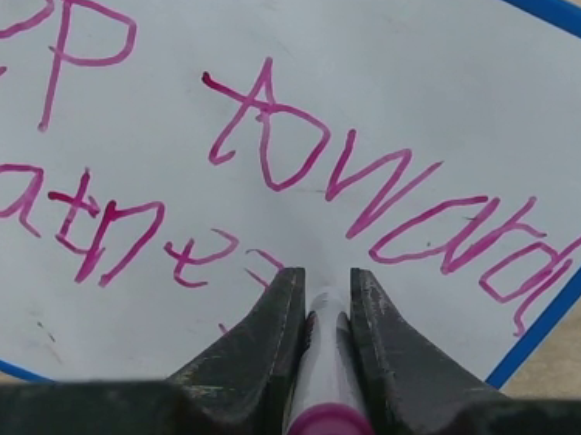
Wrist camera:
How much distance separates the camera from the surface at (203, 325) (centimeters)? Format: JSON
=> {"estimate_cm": 21.9}
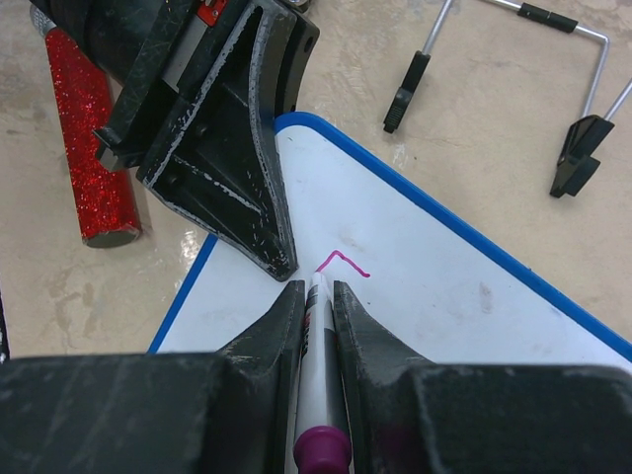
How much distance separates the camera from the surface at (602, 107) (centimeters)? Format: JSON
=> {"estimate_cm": 34.1}
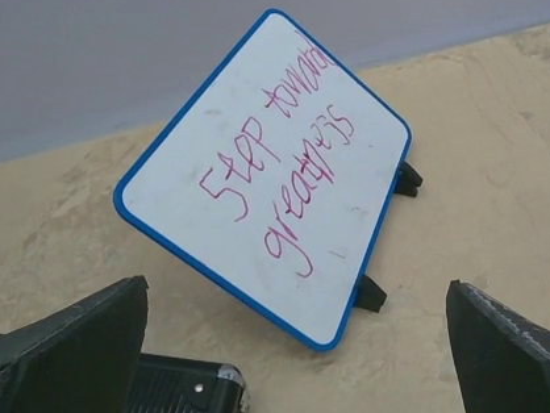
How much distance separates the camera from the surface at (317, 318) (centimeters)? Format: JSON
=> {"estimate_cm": 41.1}
